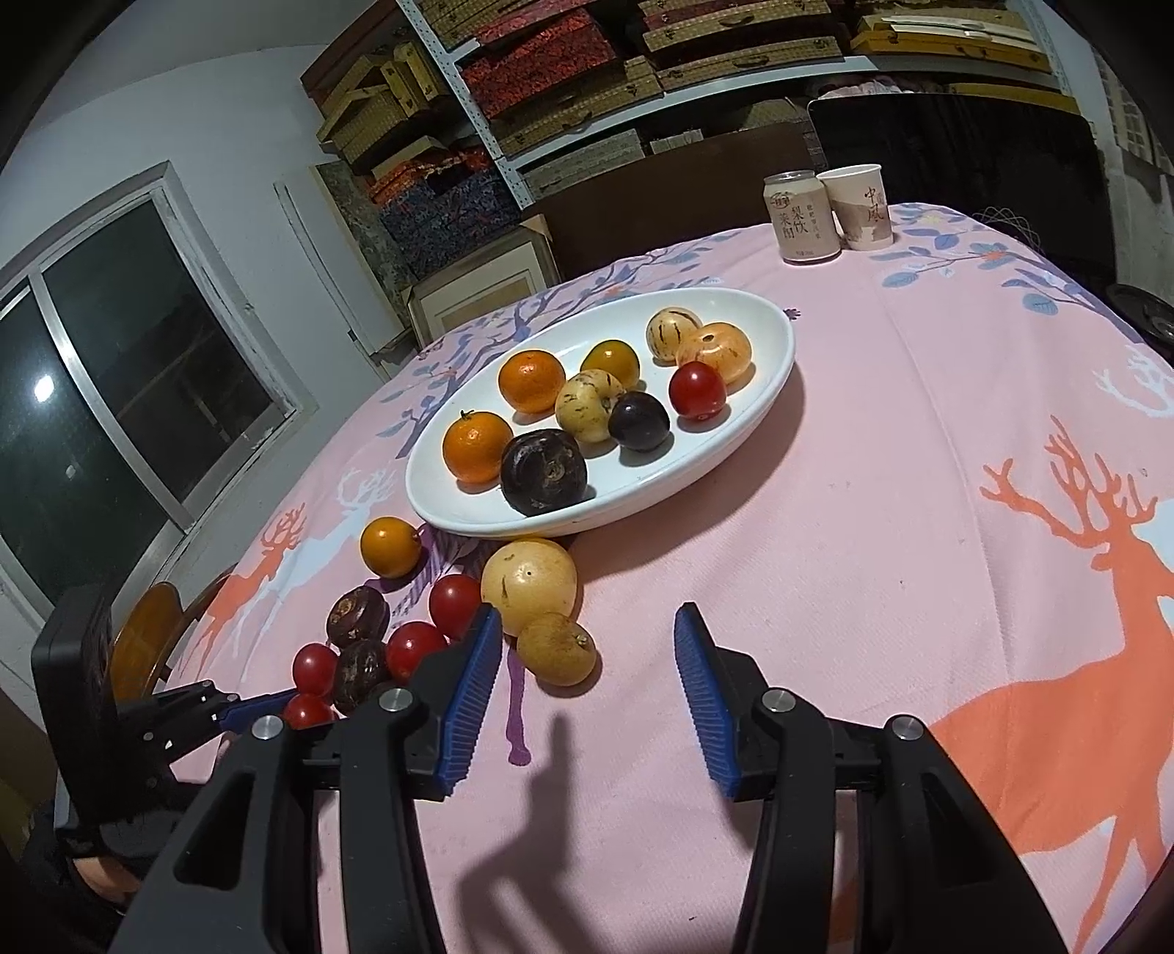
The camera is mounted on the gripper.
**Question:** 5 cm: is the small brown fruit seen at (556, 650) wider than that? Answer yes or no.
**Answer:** No

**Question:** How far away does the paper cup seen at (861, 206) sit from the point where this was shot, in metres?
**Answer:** 0.309 m, roughly.

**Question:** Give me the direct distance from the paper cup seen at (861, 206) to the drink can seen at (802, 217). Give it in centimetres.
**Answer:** About 6.7 cm.

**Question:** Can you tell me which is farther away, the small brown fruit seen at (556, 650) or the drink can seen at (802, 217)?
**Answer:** The drink can is the farther one.

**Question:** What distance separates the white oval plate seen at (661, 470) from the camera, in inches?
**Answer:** That's 6.8 in.

